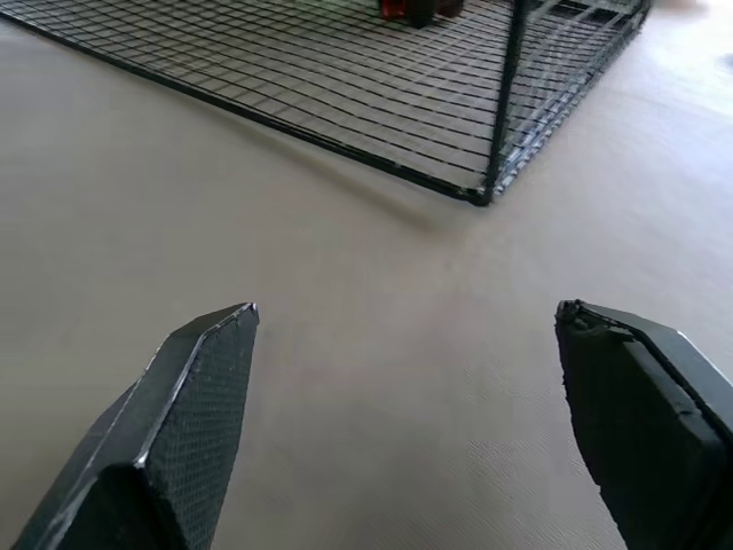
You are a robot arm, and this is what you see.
What depth does the camera see the surface at (474, 210) at?

approximately 15.8 cm

Of the surface at (416, 110) and the surface at (187, 400), which is a longer way from the camera?

the surface at (416, 110)

dist the surface at (638, 124) to the surface at (474, 210)?

approximately 10.9 cm

Estimate the camera's range to the surface at (638, 124).

approximately 20.6 cm

The surface at (696, 304) to the surface at (372, 238), how far?

approximately 9.7 cm

